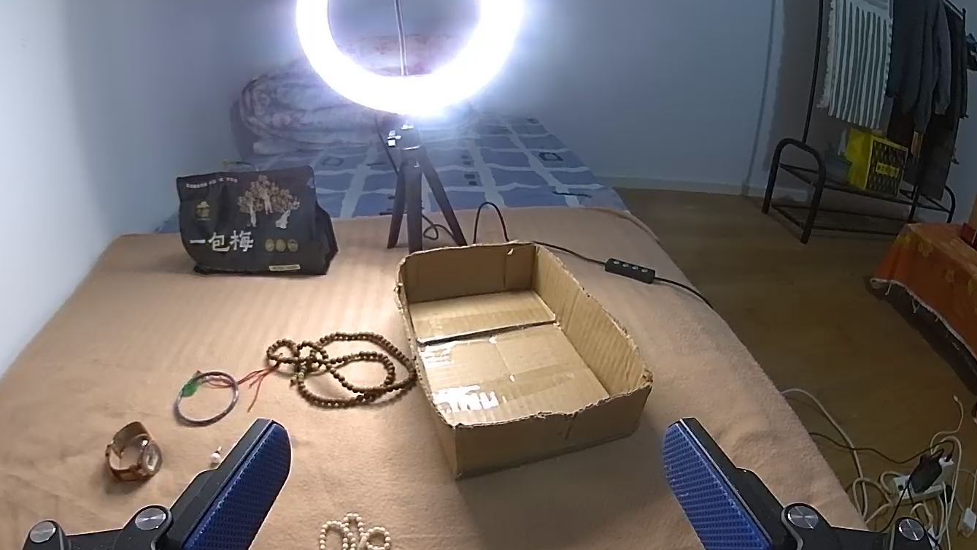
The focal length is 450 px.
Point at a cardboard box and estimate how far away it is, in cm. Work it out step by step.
Location: (527, 372)
Edge pixels: (419, 373), (611, 317)
Apparent size = sqrt((611 - 419)^2 + (373 - 317)^2) = 200 px
Actual size ≈ 18.7 cm
Depth = focal length * actual size / apparent size = 450 * 18.7 / 200 = 42.1 cm
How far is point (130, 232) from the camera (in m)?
0.708
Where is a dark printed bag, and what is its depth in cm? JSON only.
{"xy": [256, 223], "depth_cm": 56.0}
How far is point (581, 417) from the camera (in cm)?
30.4
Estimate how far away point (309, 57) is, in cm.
46.4
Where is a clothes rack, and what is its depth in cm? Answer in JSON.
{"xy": [815, 177], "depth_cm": 147.1}
